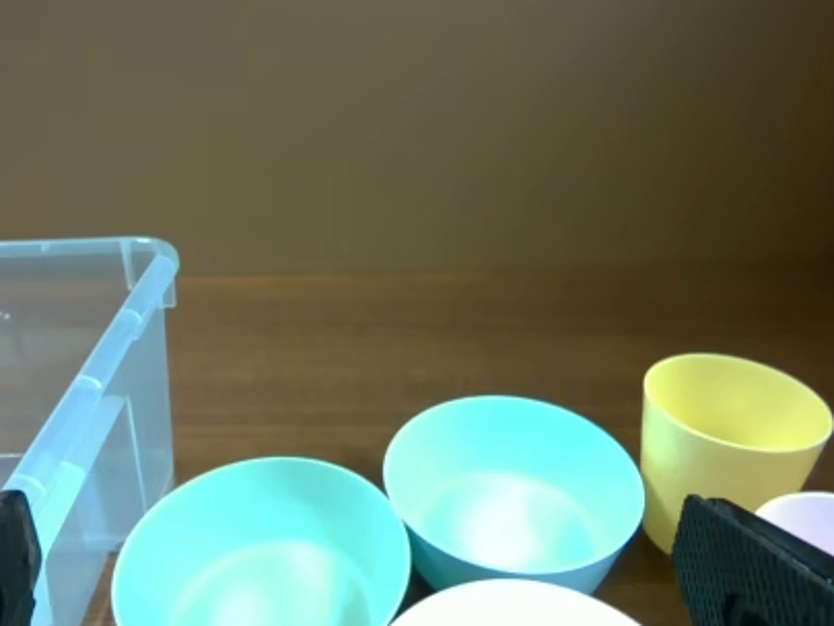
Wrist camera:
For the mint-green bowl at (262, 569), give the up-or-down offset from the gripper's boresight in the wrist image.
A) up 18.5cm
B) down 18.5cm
B
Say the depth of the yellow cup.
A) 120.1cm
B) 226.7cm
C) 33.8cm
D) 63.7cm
C
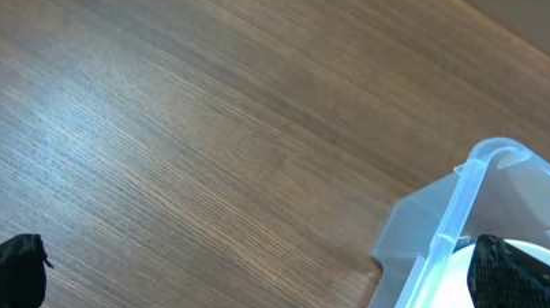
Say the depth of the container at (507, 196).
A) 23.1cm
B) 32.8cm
B
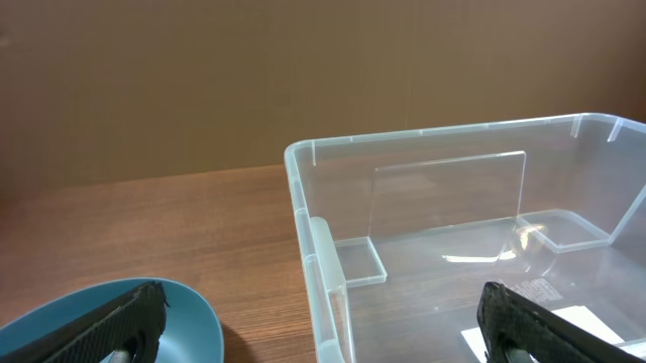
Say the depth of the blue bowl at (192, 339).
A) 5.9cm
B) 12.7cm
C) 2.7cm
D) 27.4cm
D
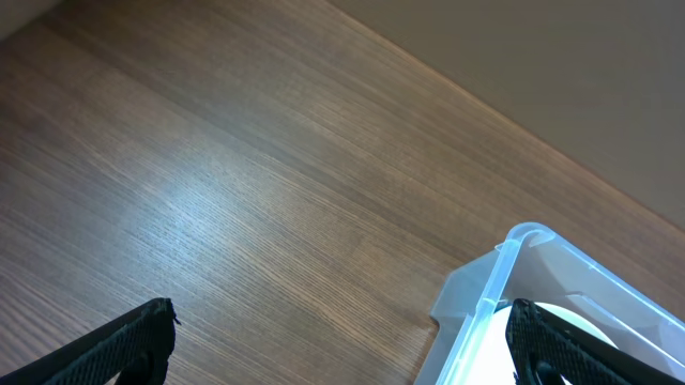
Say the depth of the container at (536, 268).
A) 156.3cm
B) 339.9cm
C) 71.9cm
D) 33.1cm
D
